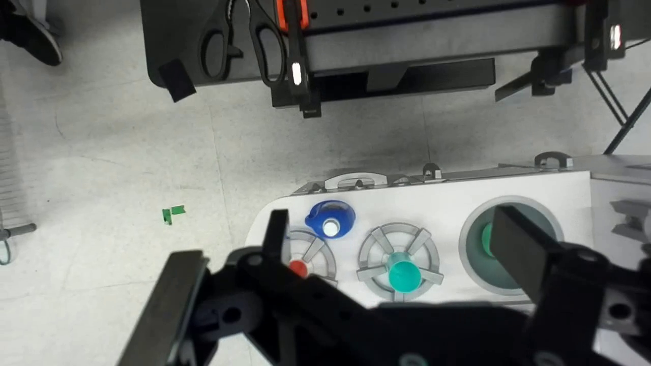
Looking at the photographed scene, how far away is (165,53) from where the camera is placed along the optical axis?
385 millimetres

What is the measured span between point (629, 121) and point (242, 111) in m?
0.97

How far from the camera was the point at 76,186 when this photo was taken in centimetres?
115.1

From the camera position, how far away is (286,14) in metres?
0.35

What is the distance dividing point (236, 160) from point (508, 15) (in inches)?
34.51

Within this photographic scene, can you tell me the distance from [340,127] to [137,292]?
2.662 ft

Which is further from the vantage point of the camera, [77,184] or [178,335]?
[77,184]

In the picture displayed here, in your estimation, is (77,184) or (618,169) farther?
(77,184)

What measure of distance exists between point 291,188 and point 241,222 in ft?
0.61

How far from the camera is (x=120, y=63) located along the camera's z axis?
3.655 feet

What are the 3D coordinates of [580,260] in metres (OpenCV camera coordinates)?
(0.078, 0.024, 0.115)

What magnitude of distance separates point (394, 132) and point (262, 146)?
1.258ft

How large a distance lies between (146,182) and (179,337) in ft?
3.84

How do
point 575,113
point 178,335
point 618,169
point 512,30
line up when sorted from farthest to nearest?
point 575,113 > point 618,169 > point 512,30 > point 178,335

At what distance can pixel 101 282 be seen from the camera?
3.833 ft

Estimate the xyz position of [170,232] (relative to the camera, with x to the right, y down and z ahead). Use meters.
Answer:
(-0.472, 0.151, 1.143)

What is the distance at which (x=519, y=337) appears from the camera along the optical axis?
0.248ft

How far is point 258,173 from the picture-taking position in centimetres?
110.5

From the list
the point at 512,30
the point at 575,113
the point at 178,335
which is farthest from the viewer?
the point at 575,113

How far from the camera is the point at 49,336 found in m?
1.19

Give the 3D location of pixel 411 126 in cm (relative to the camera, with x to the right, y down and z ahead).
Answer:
(24.4, -15.9, 104.9)

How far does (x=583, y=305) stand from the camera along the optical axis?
0.09 m

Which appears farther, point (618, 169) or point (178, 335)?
point (618, 169)
